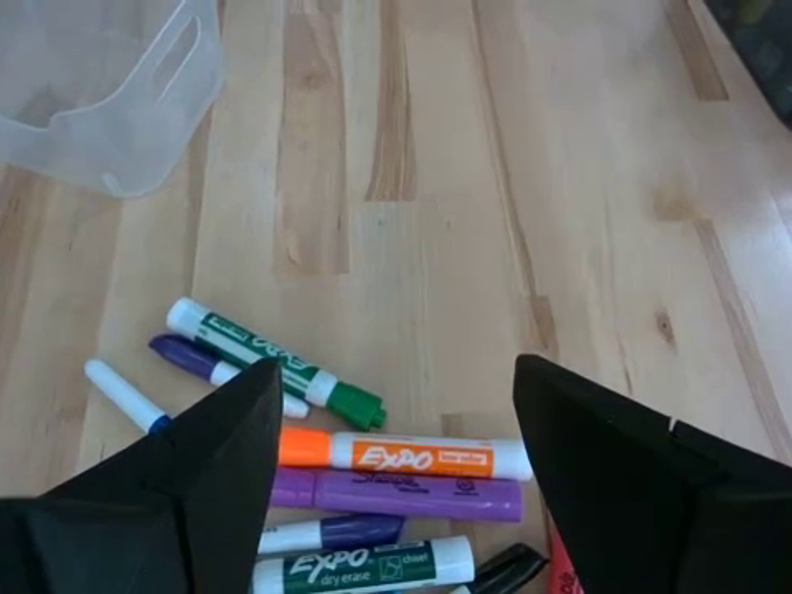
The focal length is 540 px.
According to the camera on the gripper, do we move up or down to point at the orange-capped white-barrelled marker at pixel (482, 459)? Down
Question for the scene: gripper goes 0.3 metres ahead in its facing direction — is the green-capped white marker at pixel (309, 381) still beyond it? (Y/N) N
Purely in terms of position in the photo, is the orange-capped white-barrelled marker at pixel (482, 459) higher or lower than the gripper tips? Lower
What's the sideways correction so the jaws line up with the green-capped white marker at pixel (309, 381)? 0.035 metres to the left
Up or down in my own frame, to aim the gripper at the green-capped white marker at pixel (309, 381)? Down
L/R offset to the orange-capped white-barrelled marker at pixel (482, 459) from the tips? 0.045 metres to the right
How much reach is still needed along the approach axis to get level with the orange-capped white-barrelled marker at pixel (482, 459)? ~0.105 metres
